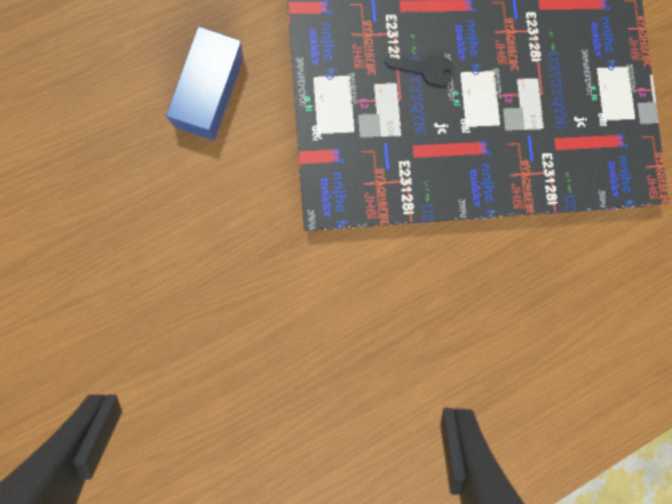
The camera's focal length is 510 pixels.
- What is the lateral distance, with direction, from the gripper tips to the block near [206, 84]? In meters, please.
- left: 0.073 meters
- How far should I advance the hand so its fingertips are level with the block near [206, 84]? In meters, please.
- 0.218 meters
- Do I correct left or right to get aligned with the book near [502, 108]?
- right
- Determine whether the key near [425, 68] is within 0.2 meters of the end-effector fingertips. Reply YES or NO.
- NO
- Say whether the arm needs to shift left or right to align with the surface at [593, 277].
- right
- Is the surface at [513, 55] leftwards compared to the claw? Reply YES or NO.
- NO
